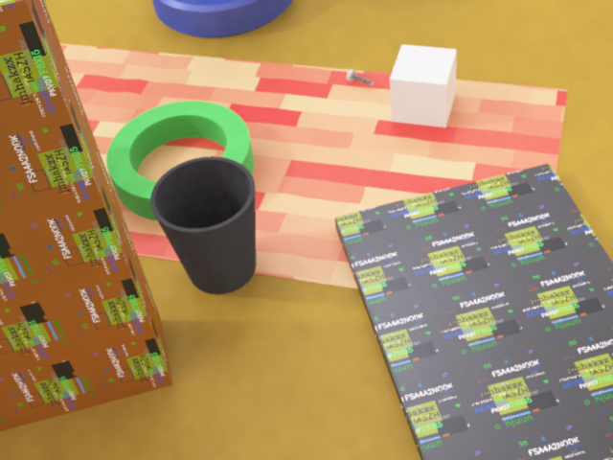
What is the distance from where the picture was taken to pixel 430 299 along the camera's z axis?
1.962 ft

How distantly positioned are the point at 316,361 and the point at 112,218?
0.174 metres

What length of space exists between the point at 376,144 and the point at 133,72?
0.240 metres

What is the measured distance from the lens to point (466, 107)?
73.7cm

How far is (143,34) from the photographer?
0.854 metres

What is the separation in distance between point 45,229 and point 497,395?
10.86 inches

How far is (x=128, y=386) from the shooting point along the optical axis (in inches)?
22.74

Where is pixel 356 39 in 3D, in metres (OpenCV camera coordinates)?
(0.045, -0.168, 0.815)

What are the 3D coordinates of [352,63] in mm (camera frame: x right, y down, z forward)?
(40, -143, 792)

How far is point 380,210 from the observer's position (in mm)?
656

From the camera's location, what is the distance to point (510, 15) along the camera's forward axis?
0.815 m

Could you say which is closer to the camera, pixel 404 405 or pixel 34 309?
pixel 34 309

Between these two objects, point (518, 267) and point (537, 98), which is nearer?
point (518, 267)

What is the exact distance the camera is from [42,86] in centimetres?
40.8

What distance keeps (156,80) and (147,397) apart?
0.323m

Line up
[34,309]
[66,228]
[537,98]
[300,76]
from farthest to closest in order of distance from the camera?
[300,76] > [537,98] > [34,309] > [66,228]

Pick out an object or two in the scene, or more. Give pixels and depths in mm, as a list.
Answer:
- block (423, 85): 699 mm

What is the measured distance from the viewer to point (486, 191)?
658 millimetres
